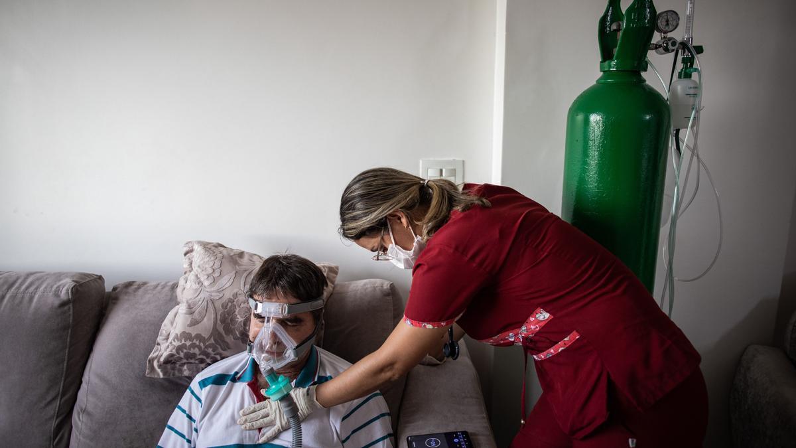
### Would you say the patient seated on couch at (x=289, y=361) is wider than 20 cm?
Yes.

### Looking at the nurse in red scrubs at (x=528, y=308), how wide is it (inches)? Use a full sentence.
The true width of the nurse in red scrubs at (x=528, y=308) is 18.9 in.

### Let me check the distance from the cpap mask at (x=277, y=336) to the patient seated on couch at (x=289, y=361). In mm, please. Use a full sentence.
distance from the cpap mask at (x=277, y=336) to the patient seated on couch at (x=289, y=361) is roughly 68 mm

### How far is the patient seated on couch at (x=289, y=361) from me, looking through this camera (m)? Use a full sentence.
The depth of the patient seated on couch at (x=289, y=361) is 1.457 m.

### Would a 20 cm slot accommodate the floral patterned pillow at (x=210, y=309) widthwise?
No.

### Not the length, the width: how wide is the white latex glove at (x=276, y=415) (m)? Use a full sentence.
From the image, the width of the white latex glove at (x=276, y=415) is estimated at 0.108 m.

